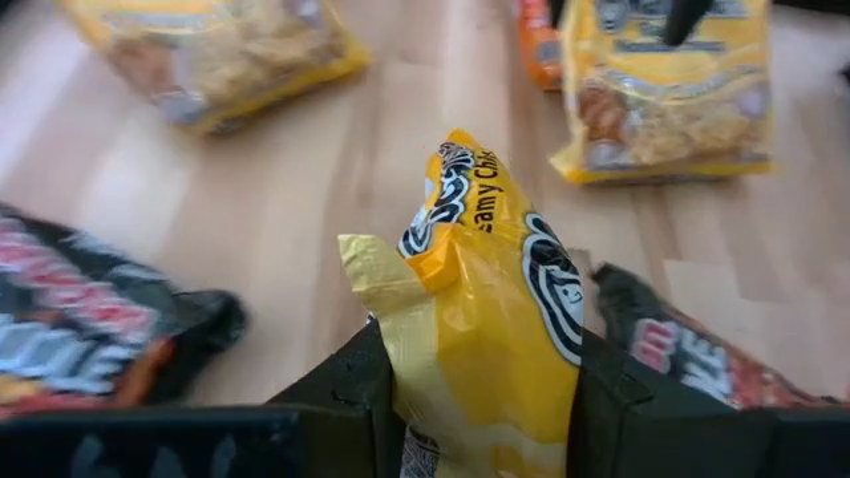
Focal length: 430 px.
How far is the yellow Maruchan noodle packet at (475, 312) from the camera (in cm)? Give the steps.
Actual size ≈ 3.9 cm
Endpoints: (382, 338), (581, 283)
Apparent size = √((581 − 382)² + (338 − 283)²) = 206 px
Depth = focal length × actual size ÷ apparent size = 430 × 3.9 ÷ 206 = 8.1 cm
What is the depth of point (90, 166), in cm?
22.1
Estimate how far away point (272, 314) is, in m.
0.20
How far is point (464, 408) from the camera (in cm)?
7.4
